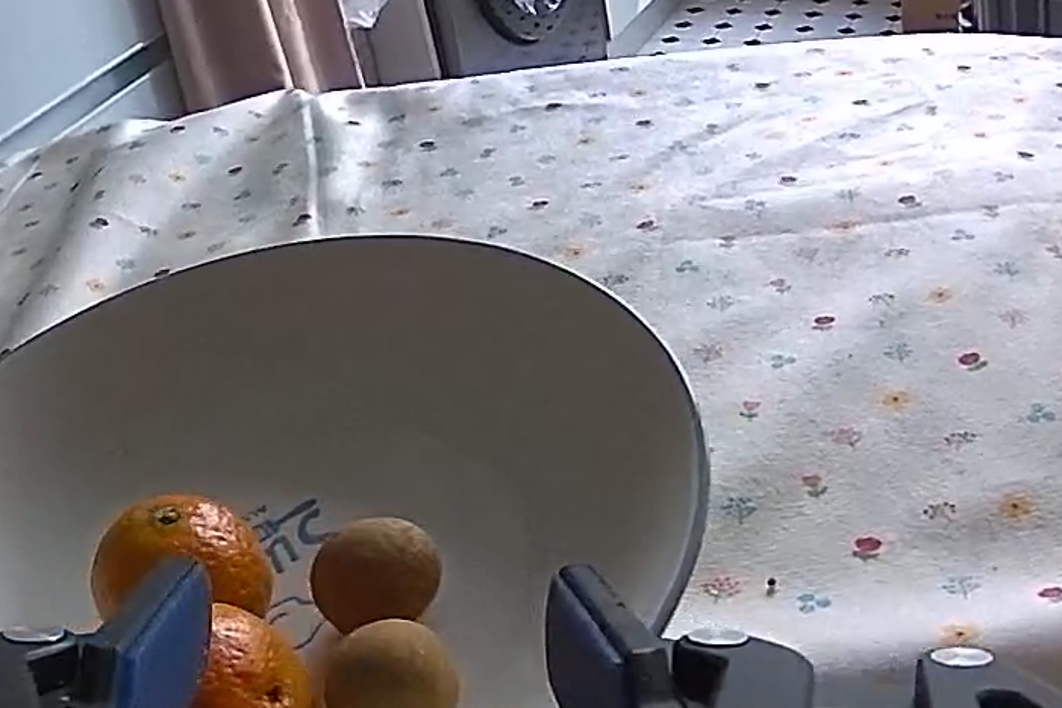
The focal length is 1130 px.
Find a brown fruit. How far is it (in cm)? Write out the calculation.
Position in the image: (379, 569)
Endpoints: (311, 586), (440, 558)
Apparent span = √((440 - 311)² + (586 - 558)²) = 132 px
Physical span ≈ 2.7 cm
Depth = focal length × physical span / apparent span = 1130 × 2.7 / 132 = 23.1 cm
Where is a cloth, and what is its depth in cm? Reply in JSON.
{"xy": [1026, 376], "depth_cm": 25.6}
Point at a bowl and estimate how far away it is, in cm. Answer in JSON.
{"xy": [471, 390], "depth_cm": 28.1}
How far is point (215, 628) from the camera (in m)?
0.196
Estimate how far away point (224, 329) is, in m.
0.317
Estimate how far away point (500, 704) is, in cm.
20.3
